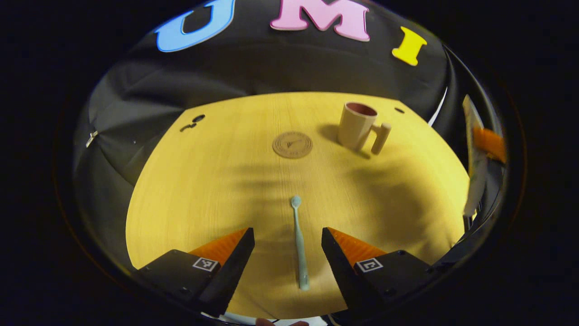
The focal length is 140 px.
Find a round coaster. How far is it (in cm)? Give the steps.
Location: (292, 143)
Endpoints: (272, 144), (312, 144)
Size in pixels = 312 - 272 = 40 px
Actual size ≈ 9.3 cm
Depth = focal length × actual size / size in pixels = 140 × 9.3 / 40 = 32.5 cm
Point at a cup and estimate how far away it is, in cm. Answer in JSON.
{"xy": [358, 114], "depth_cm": 24.9}
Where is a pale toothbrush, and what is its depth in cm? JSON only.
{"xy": [296, 200], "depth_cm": 23.7}
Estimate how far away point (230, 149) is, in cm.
32.5
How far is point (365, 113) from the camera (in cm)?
29.6
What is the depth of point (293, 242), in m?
0.19
